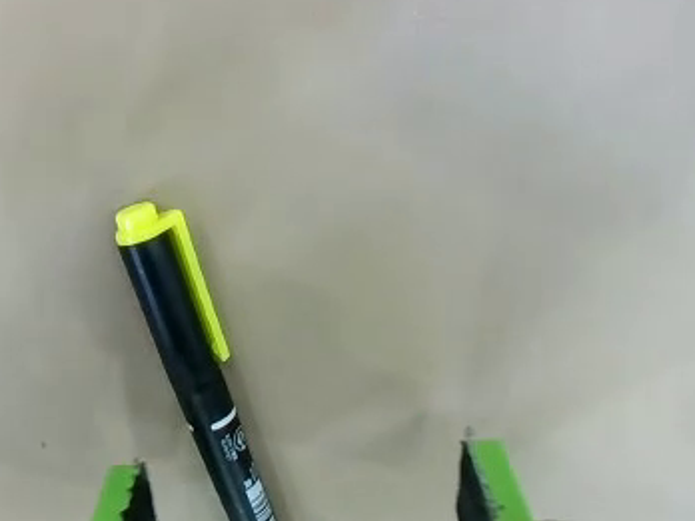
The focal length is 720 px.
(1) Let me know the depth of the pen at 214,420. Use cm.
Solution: Maybe 14 cm.
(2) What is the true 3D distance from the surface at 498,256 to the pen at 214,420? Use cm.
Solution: Best guess: 7 cm.
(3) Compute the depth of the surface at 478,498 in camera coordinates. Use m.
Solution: Roughly 0.12 m.
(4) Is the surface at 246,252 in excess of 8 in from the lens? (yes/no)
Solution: No.
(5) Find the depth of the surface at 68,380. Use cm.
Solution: The camera is 15 cm from the surface at 68,380.
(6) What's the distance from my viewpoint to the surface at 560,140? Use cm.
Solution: Roughly 14 cm from the viewpoint.
